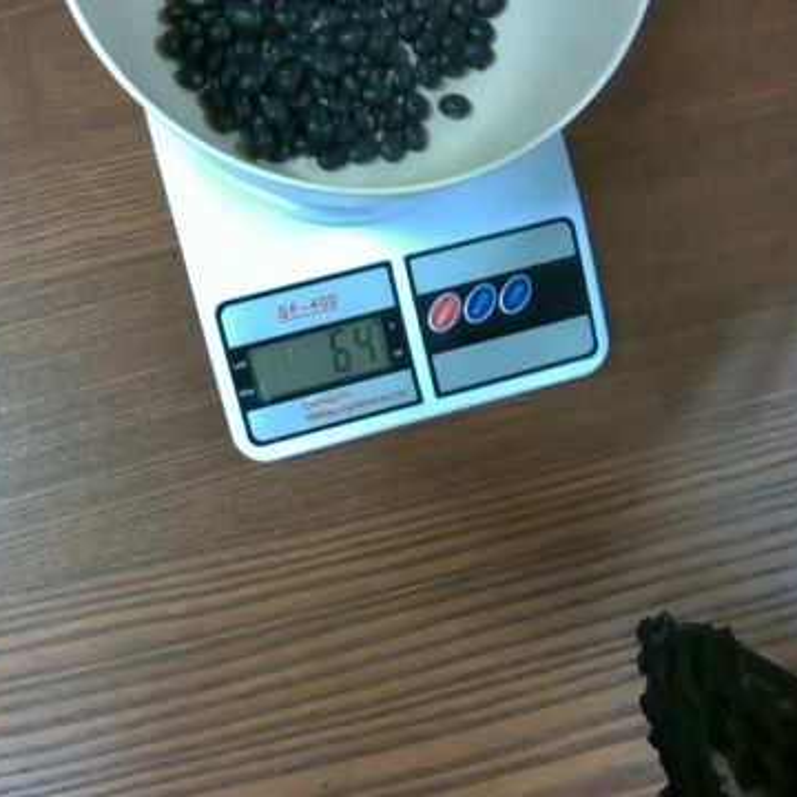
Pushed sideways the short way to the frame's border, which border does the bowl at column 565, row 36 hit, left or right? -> Right
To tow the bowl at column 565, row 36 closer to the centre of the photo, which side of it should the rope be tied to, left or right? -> Left
